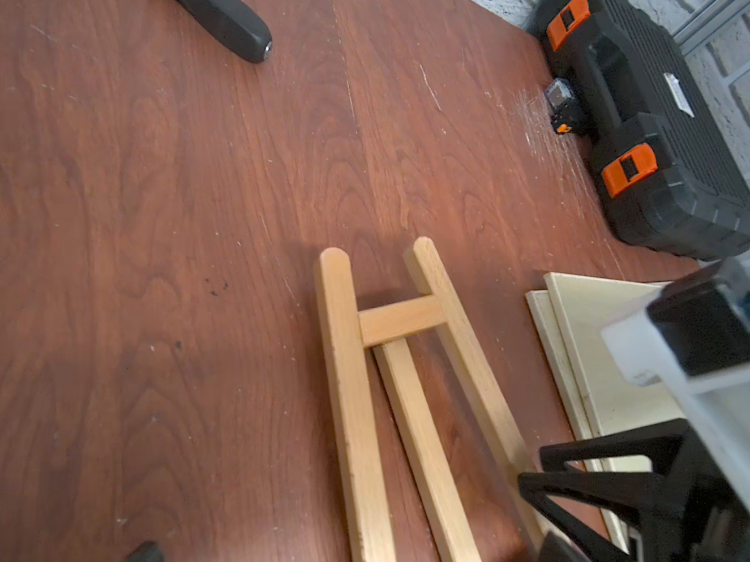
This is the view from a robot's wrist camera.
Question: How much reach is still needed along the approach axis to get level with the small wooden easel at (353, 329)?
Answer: 5.3 inches.

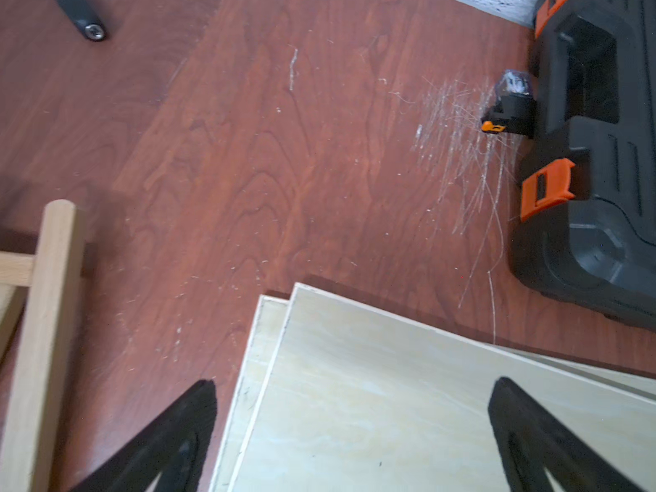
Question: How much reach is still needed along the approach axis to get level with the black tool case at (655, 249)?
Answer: 4.5 inches.

